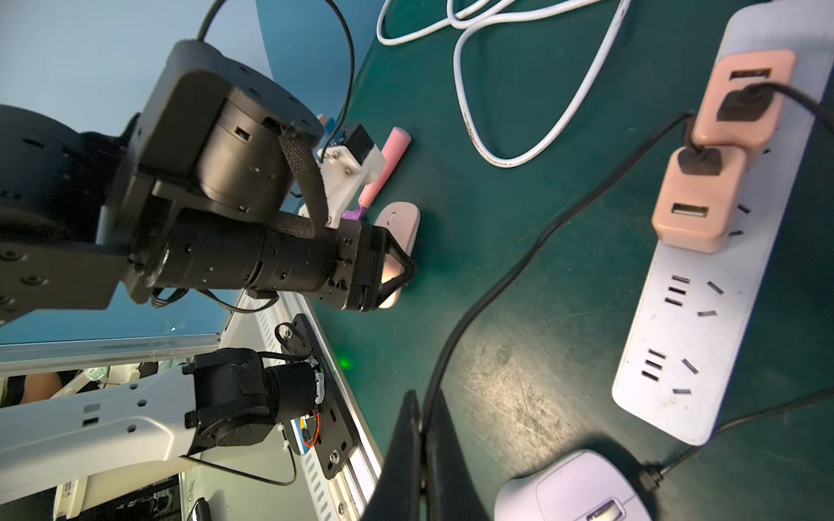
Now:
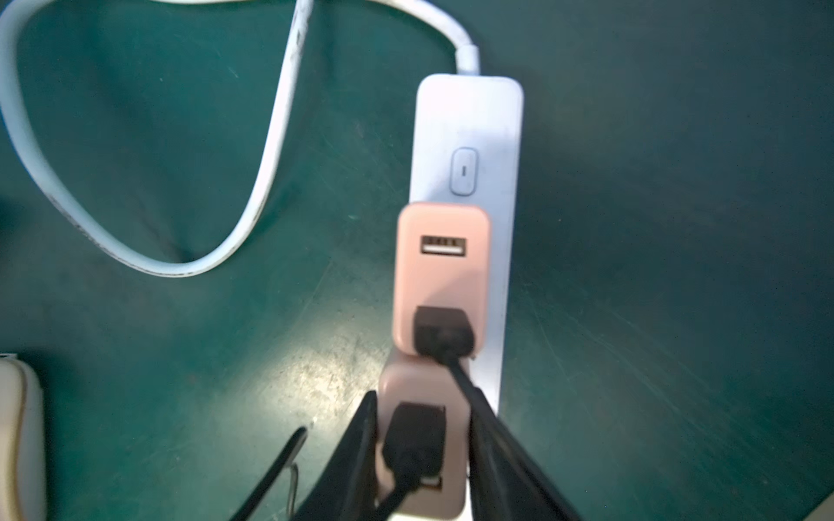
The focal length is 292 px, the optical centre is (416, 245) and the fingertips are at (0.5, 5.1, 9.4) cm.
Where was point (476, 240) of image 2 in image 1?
[781, 67]
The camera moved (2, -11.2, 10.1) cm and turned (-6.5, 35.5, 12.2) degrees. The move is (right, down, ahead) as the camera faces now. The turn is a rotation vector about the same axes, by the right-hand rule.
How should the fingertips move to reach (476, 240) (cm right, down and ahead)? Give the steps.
In image 1: (781, 67)
Lens distortion: small, but non-square pixels can throw off triangulation
Estimated depth ≈ 8.0 cm
Right of the camera = (x − centre x) × depth ÷ focal length = (476 − 416) × 8.0 ÷ 292 = 1.6 cm
Down from the camera = (y − centre y) × depth ÷ focal length = (240 − 245) × 8.0 ÷ 292 = -0.1 cm
From the fingertips = (right, down, depth) − fingertips = (1.6, -0.1, 8.0) − (0.5, 5.1, 9.4) = (1.1, -5.2, -1.4) cm
Is that point where the fingertips would close? no
